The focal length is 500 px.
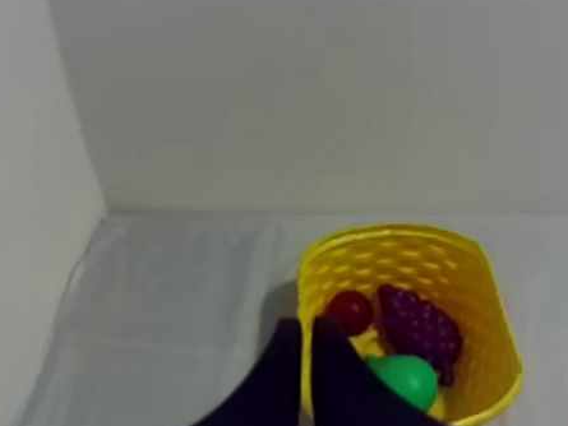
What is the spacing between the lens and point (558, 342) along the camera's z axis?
0.494 m

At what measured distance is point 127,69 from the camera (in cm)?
60.5

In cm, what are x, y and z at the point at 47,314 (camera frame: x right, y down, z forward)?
(-30.0, 12.9, 56.7)

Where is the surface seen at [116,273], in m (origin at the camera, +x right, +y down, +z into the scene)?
(-0.228, 0.083, 0.644)

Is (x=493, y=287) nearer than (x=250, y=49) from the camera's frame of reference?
Yes

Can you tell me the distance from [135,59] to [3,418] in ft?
1.528

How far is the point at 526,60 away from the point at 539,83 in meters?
0.037

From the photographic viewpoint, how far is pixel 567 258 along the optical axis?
59.0 cm

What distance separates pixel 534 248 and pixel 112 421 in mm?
572

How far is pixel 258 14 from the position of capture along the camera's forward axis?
549 millimetres

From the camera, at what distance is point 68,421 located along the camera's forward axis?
47.4 cm

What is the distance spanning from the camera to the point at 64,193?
0.614 m

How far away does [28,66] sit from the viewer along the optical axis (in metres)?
0.519

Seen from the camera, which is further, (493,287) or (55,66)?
(55,66)

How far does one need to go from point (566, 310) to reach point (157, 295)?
20.17 inches

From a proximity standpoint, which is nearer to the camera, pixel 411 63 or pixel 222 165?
pixel 411 63

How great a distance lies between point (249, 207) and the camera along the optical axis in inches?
28.18

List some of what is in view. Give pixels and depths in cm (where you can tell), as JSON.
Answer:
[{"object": "pear", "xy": [405, 379]}, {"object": "basket", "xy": [396, 236], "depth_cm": 52.2}]
